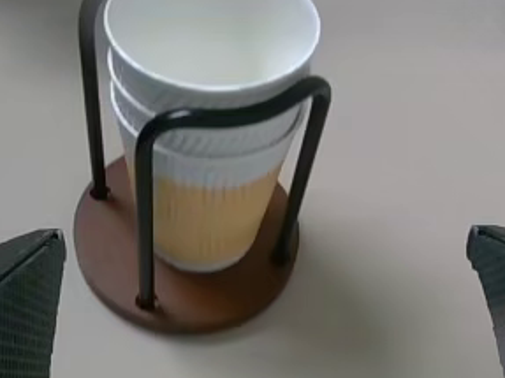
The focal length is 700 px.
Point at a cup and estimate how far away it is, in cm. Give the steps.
Position in the image: (204, 29)
Endpoints: (107, 39), (319, 21)
Apparent span = sqrt((319 - 107)**2 + (39 - 21)**2) = 213 px
Actual span ~ 6.8 cm
Depth = focal length * actual span / apparent span = 700 * 6.8 / 213 = 22.3 cm
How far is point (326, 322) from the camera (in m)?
0.297
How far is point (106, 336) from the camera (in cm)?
28.7
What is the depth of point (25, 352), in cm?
8.4
